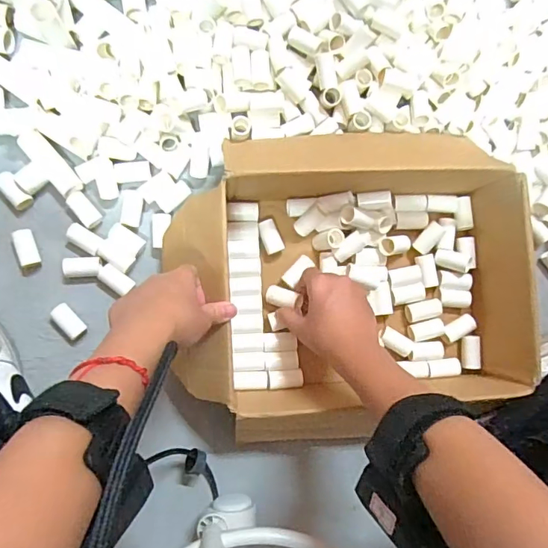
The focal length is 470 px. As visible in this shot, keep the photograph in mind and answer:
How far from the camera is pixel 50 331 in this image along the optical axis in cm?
48.0

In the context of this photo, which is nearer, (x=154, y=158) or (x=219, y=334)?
(x=219, y=334)

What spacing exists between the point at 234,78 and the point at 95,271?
0.241 meters

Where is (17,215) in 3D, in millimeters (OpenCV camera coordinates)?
(-257, -59, 471)

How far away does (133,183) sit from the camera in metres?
0.487

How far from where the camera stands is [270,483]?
19.67 inches

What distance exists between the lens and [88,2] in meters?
0.477

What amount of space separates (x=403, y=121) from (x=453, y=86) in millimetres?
62

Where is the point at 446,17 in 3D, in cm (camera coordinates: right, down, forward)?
(18.1, -26.9, 49.3)

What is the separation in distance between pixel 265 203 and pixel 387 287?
0.156m

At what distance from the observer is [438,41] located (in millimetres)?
503

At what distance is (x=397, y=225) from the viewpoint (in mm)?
501

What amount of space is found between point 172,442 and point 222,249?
0.692ft

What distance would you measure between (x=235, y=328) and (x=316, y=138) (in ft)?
0.717

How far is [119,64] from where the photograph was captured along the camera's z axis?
450 millimetres

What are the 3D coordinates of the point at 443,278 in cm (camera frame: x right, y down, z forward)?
(18.2, 0.5, 50.6)

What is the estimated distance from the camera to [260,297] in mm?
486

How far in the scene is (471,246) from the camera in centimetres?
50.5

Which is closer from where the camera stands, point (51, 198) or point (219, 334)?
point (219, 334)

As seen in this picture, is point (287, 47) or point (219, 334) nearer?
point (219, 334)

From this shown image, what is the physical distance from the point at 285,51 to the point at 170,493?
469 millimetres
